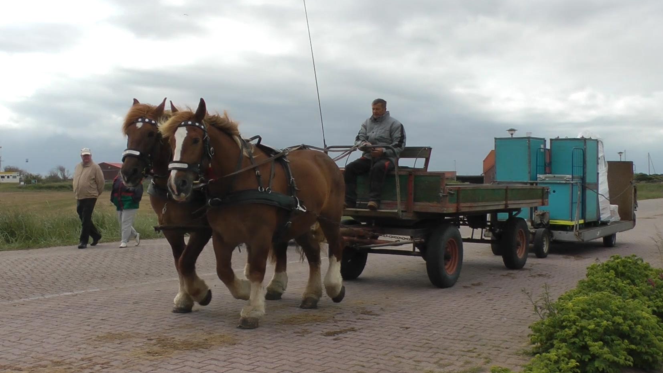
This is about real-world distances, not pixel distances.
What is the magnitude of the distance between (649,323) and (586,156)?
356 inches

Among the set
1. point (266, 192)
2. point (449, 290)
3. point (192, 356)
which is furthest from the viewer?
point (449, 290)

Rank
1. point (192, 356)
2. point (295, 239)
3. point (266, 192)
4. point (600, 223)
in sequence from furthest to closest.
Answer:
1. point (600, 223)
2. point (295, 239)
3. point (266, 192)
4. point (192, 356)

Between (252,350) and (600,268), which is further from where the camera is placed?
(600,268)

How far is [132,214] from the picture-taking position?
13.7 meters

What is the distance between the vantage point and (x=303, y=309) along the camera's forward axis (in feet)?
24.4

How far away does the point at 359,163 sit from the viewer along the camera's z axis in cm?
909

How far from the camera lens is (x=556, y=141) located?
14170 mm

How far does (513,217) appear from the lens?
10.9m

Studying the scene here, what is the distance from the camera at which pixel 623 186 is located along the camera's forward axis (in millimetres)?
15802

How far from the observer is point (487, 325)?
22.3 ft

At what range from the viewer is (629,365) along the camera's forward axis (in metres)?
5.23

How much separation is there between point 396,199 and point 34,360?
4934 mm

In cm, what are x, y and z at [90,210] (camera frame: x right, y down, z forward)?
(-468, 47, 1337)

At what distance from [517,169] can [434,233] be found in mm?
5543

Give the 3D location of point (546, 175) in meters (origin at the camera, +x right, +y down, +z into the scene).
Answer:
(4.36, -0.22, 13.90)

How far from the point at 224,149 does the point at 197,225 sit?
2.73 feet

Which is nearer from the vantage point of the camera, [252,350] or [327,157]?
[252,350]

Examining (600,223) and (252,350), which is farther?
(600,223)

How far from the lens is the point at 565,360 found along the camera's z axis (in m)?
4.93

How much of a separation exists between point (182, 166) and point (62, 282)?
4.56 m

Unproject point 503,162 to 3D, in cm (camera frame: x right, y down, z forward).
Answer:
(352, -49, 1401)

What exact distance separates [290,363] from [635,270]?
3.88m
